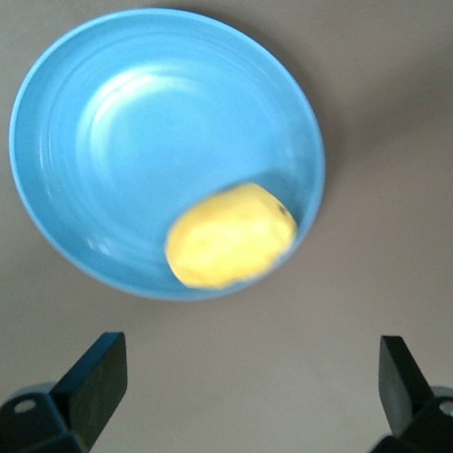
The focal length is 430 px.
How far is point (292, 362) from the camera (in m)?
0.381
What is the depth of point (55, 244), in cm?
29.6
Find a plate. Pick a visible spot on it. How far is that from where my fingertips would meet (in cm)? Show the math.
Where the fingertips would meet: at (256, 344), depth ≈ 16.4 cm
Plate: at (154, 109), depth ≈ 28.7 cm
Ahead = object depth − fingertip depth = 28.7 − 16.4 = 12.3 cm
Right of the fingertips ≈ -7.6 cm
Down from the fingertips ≈ -11.1 cm
Straight-line distance = √(ahead² + right² + down²) = √(12.3² + (-7.6)² + (-11.1)²) = 18.2 cm
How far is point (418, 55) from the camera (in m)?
0.281
